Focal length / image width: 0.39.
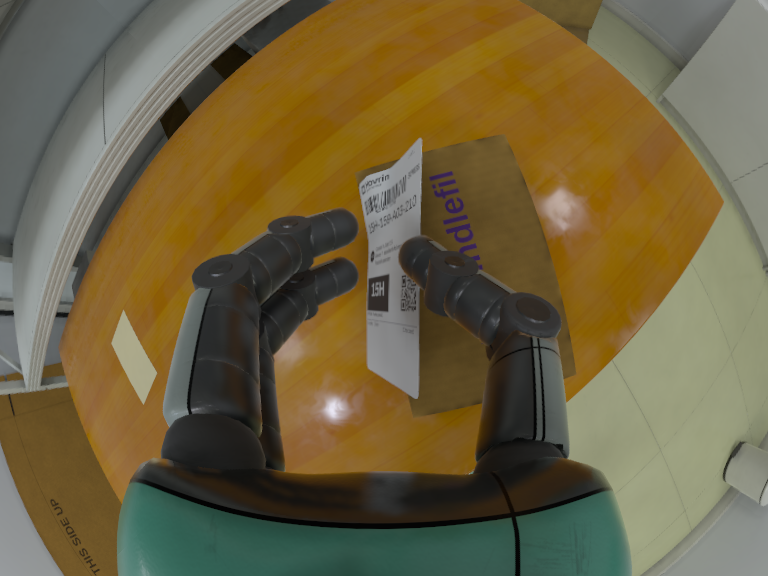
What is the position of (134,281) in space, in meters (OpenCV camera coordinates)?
(-0.388, -0.010, 0.352)

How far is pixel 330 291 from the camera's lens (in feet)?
0.39

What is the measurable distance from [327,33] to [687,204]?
1.713 ft

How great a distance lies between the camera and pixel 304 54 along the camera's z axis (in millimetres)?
319

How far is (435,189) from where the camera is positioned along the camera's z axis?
0.647ft

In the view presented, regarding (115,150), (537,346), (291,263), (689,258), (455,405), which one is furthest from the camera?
(115,150)

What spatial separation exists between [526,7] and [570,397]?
51.1cm

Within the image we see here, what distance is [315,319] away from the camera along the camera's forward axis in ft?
0.93

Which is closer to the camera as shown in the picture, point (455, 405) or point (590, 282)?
point (455, 405)

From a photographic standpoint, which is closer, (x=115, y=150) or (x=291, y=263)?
(x=291, y=263)

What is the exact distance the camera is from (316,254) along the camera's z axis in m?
0.11

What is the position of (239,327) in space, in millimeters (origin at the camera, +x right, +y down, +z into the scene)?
(-31, 9, 59)

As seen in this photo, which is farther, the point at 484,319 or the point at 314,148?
the point at 314,148

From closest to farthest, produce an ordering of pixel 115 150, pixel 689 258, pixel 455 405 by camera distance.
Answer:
pixel 455 405 → pixel 689 258 → pixel 115 150

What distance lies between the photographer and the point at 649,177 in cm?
22.3

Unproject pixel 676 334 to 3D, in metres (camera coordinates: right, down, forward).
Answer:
(1.186, 0.189, 0.788)

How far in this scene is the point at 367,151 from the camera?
0.940 feet

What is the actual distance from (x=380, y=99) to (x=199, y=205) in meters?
0.26

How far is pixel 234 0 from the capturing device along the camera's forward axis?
0.785 ft

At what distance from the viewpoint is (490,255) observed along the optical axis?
0.19m

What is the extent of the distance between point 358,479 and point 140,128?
505 millimetres

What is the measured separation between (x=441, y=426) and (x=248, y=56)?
815mm

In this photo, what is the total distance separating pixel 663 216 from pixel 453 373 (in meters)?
0.29
